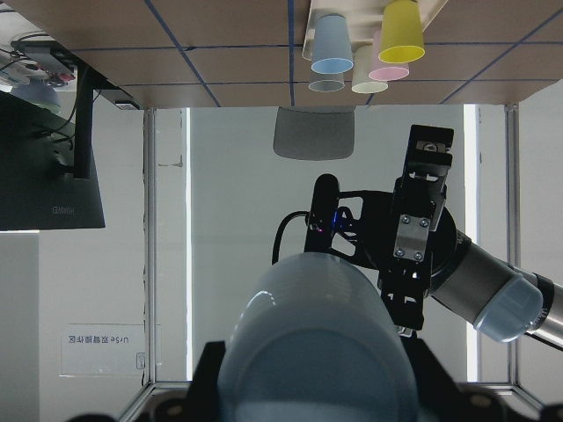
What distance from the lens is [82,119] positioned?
1064 millimetres

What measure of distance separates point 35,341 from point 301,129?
6.882 feet

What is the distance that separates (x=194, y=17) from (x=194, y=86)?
0.399 meters

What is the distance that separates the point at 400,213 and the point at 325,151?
6.053ft

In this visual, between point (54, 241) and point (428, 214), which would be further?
point (54, 241)

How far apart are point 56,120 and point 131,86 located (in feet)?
0.723

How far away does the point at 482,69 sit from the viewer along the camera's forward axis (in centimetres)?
100.9

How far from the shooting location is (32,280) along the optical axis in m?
2.536

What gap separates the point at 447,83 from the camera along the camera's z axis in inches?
43.52

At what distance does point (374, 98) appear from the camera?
49.29 inches

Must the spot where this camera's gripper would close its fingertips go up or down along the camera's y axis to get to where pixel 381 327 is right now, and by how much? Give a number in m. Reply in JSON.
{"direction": "up", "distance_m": 0.021}

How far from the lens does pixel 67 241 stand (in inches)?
99.74

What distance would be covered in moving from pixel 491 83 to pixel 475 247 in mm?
853

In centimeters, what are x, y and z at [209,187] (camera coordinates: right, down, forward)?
(-45.3, -14.4, 252.4)

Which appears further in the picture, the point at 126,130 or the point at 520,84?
the point at 126,130

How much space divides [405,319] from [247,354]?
6.33 inches

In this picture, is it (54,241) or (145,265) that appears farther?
(54,241)

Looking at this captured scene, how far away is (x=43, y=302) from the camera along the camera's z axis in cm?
253.6

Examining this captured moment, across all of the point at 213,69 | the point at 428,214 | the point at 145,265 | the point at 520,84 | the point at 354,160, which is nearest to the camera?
the point at 428,214

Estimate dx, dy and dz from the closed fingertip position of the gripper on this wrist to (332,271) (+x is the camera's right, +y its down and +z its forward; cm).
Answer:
(0.8, -3.4, 0.2)

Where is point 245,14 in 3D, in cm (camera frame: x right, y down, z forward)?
(-6.7, -35.0, 72.7)

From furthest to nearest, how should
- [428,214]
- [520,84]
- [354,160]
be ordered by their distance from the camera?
[354,160] > [520,84] > [428,214]

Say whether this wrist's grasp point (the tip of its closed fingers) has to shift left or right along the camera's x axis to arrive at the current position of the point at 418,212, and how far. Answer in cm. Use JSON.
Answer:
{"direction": "right", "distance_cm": 8.1}

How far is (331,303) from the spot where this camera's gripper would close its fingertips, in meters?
0.041

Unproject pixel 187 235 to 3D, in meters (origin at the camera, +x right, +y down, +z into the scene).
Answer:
(-0.590, 0.149, 2.528)

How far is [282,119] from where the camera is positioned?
80.11 inches

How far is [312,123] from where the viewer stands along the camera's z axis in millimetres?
2052
